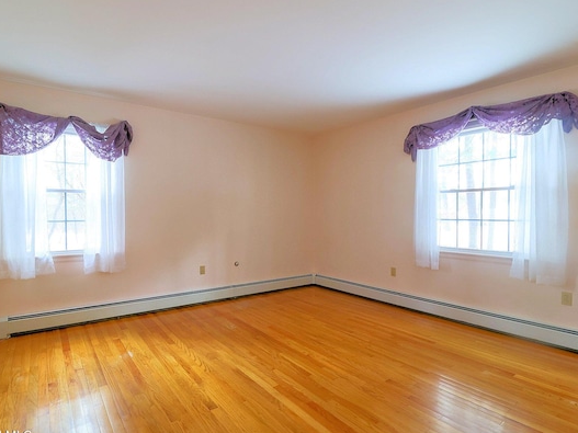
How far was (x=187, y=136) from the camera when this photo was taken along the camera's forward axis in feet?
13.6

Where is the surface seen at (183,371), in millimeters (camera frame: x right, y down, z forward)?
(-809, 1181, 2355)

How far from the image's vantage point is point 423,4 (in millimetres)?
2052

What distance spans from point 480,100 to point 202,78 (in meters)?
2.92

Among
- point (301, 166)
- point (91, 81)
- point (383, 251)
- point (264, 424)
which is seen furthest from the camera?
point (301, 166)

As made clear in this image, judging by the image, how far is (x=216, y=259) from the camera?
4.39 meters

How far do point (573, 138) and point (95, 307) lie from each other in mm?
5004

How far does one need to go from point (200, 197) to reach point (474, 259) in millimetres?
3385

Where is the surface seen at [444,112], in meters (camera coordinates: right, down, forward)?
(1.80, -1.21, 3.85)

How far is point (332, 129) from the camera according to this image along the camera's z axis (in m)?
5.18

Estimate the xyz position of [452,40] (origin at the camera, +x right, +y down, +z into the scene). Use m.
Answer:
(1.21, -1.32, 2.48)

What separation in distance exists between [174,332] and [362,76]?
3.13 metres

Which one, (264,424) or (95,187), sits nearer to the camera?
(264,424)

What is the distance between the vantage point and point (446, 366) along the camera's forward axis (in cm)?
256

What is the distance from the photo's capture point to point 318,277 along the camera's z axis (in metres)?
5.40

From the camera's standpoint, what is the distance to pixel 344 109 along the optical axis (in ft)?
13.4

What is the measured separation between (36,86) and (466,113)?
14.7ft

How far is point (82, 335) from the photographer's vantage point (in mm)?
3004

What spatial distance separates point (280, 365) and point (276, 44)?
2499mm

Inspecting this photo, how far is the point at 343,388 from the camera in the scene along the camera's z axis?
7.12 feet

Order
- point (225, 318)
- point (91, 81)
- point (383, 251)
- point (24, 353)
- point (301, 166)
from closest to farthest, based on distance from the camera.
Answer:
1. point (24, 353)
2. point (91, 81)
3. point (225, 318)
4. point (383, 251)
5. point (301, 166)

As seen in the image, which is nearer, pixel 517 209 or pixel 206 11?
pixel 206 11

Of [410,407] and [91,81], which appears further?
[91,81]
